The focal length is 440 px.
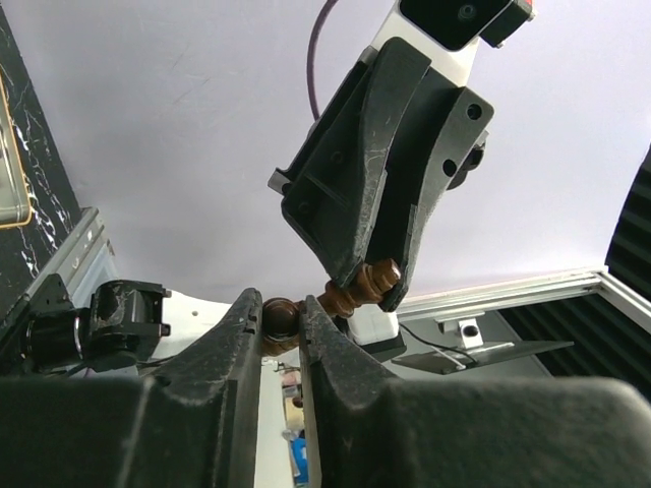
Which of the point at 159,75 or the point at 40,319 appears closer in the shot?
the point at 40,319

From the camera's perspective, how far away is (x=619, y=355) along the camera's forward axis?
9.909ft

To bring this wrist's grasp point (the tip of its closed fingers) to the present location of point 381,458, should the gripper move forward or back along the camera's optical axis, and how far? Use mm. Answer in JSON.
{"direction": "back", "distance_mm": 114}

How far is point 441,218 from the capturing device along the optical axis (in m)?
0.800

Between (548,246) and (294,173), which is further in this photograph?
(548,246)

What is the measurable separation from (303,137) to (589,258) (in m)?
0.628

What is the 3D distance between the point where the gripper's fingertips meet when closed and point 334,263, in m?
0.033

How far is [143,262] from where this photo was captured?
29.92 inches

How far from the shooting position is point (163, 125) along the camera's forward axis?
2.092ft

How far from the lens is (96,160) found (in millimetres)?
646

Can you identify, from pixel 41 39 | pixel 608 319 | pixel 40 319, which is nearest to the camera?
pixel 40 319

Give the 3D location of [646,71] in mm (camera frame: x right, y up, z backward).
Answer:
(487, 263, -711)

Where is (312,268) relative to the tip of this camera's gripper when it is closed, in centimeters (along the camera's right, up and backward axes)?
(-1.0, -2.7, -67.6)

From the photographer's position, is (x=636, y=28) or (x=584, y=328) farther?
(x=584, y=328)

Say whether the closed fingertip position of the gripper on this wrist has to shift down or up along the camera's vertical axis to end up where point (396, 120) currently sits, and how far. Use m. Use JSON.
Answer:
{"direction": "up", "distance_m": 0.075}

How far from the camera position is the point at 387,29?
22.5 centimetres

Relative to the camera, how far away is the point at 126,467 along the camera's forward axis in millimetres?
29

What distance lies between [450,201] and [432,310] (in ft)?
0.733

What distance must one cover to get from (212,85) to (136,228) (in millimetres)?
273

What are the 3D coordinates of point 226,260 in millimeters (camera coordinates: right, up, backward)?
(-180, -30, -783)

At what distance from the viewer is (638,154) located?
2.601ft

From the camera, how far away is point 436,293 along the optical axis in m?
0.897

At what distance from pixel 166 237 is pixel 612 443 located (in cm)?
76.7

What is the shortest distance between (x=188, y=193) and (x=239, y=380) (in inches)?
26.47

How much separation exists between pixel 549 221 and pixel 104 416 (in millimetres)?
919

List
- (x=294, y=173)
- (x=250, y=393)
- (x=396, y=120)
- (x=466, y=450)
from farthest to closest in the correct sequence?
(x=294, y=173) → (x=396, y=120) → (x=250, y=393) → (x=466, y=450)

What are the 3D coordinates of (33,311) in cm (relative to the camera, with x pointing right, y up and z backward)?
(-32.8, -7.6, -46.2)
